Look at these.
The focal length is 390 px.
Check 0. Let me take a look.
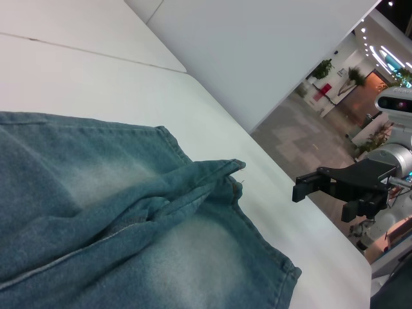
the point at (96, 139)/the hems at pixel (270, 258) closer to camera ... the point at (96, 139)
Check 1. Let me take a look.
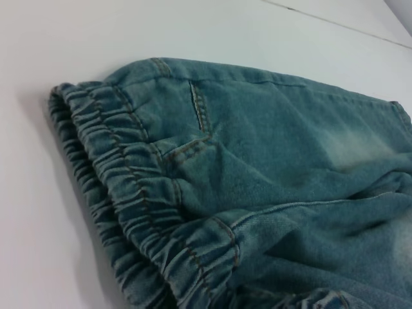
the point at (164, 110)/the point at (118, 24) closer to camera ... the point at (164, 110)
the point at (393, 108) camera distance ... 21.4 inches
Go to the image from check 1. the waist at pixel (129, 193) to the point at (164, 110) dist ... 3.2 inches
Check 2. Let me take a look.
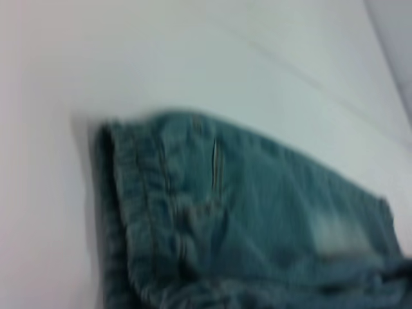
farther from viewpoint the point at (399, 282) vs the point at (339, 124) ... the point at (339, 124)
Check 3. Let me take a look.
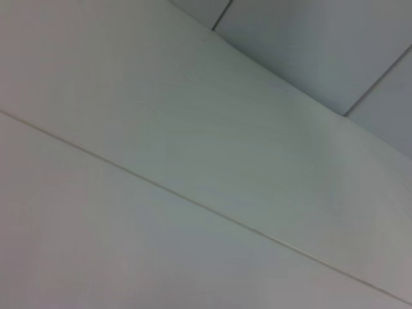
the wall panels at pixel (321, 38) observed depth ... 33.3 inches
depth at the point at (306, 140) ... 25.8 inches
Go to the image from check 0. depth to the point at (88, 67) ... 22.3 inches
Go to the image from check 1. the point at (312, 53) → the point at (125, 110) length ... 13.4 inches
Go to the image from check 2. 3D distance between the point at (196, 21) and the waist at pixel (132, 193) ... 9.6 inches
